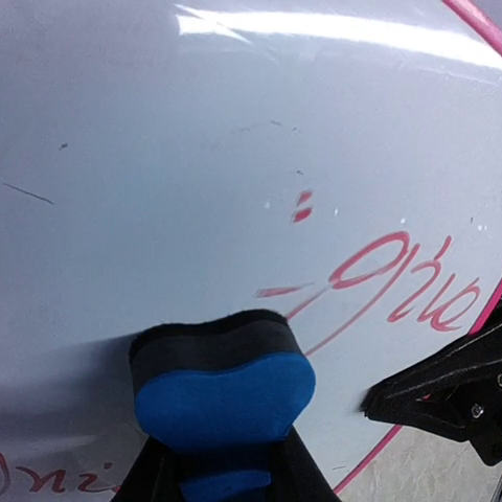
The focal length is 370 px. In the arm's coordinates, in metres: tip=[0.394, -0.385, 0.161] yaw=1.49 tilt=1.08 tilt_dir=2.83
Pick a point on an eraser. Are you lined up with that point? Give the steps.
Eraser: pixel (222, 382)
Going straight down, the gripper lands at: (221, 434)
Error right in the image ≈ -0.013 m
Error up in the image ≈ 0.007 m
Image right, in the arm's axes = (cos(yaw), sin(yaw)) = (cos(1.49), sin(1.49)) = (0.081, 0.997)
Image up, in the arm's axes = (-sin(yaw), cos(yaw)) = (-0.997, 0.081)
Move = error right × image right + error up × image up = -0.013 × (0.081, 0.997) + 0.007 × (-0.997, 0.081) = (-0.008, -0.012) m
New position = tip + move = (0.394, -0.385) + (-0.008, -0.012) = (0.386, -0.397) m
Distance to move = √((-0.008)² + (-0.012)²) = 0.014 m
Lined up (within 0.02 m)? 0.014 < 0.02, so yes
